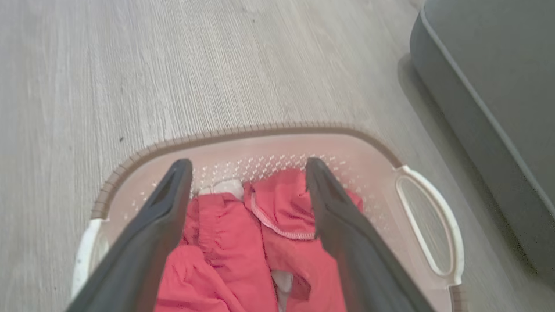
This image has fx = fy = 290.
- Given 0.86 m, is the spot at (174, 48) nearer the camera than that? Yes or no?
- yes
- Is the spot at (395, 158) at a shallower depth than the spot at (0, 74)? Yes or no?
- yes
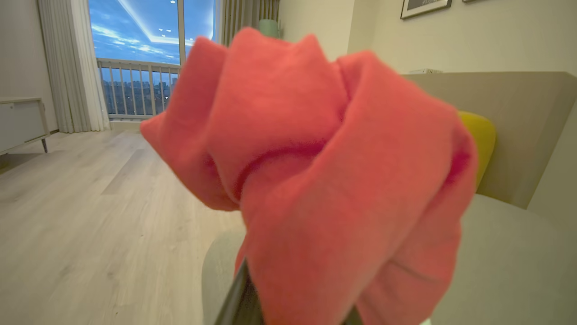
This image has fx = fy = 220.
- Given 1.3 m, is the spot at (422, 54) nearer the camera than that? Yes or no?
- no
- Is the spot at (71, 111) at a shallower depth than the spot at (504, 226)? Yes or no?
- no
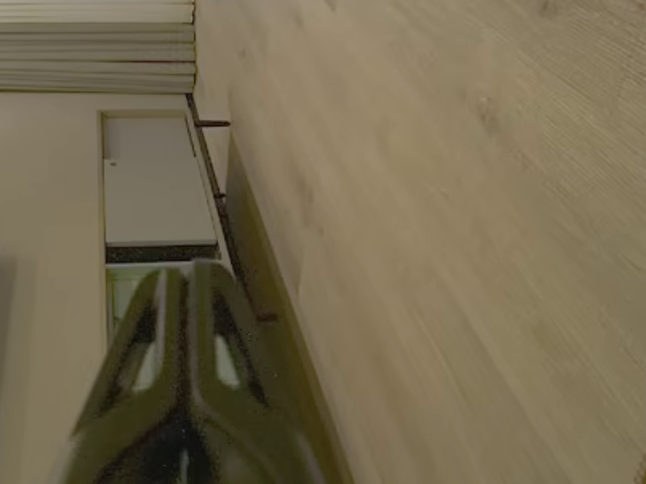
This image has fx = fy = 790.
- Given 2 m, is the spot at (28, 298) nearer the camera than that? Yes or no?
- no
- Is the spot at (342, 133) at a shallower depth than the spot at (625, 172)? Yes or no?
- no
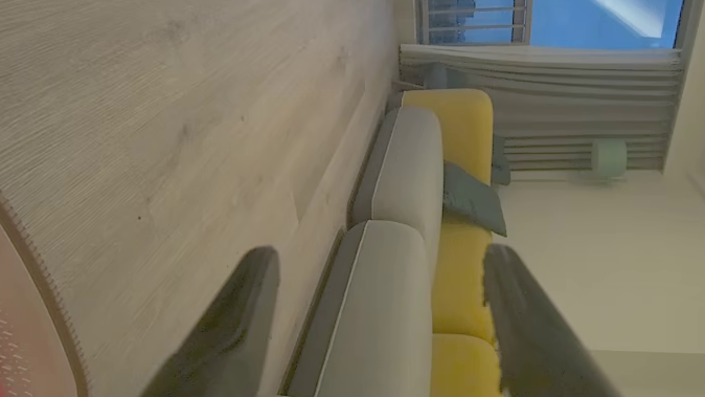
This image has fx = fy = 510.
- Given 0.31 m, is the spot at (110, 293) nearer the camera than that? Yes or no?
- no
- Is the spot at (20, 327) at a shallower depth than the spot at (601, 173)? Yes or no?
- yes
